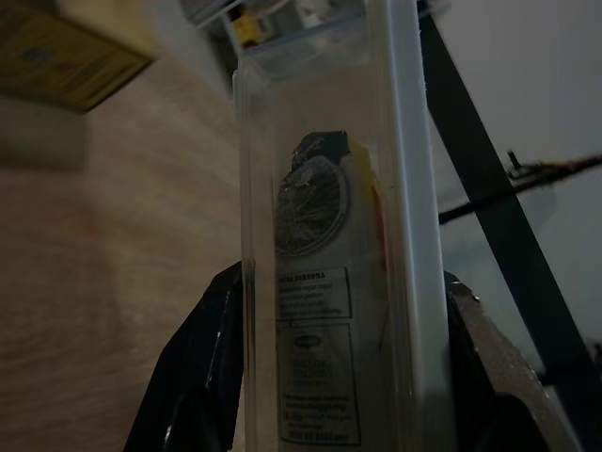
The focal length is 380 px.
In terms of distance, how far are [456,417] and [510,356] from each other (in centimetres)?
1.6

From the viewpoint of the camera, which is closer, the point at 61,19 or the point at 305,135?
the point at 305,135

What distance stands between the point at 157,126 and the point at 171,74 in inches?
3.98

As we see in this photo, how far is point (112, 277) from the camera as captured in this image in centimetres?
24.5

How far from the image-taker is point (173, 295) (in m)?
0.286

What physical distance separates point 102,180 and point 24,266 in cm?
9.2

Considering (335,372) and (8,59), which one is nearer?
(335,372)

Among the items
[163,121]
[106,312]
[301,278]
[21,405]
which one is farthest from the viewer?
[163,121]

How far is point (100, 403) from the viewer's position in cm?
20.4

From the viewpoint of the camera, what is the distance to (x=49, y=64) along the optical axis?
0.737 feet

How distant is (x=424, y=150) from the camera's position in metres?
0.077

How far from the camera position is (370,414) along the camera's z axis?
0.254 ft

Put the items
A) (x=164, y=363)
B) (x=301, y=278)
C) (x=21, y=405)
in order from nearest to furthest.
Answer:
(x=164, y=363), (x=301, y=278), (x=21, y=405)

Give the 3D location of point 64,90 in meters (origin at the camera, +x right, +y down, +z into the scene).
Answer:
(-0.161, -0.093, 0.252)

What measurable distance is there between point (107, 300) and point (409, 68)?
22.7cm

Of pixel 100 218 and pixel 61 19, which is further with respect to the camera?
pixel 100 218

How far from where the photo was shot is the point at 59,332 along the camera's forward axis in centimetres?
20.1

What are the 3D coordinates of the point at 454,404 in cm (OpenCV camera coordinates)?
(2.8, 3.3, 6.8)

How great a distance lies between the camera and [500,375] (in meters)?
0.062

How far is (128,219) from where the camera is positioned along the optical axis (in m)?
0.279

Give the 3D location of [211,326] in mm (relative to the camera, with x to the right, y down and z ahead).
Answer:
(-18, 20, 76)

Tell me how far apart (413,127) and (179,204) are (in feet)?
0.967

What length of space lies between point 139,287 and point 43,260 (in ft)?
0.214
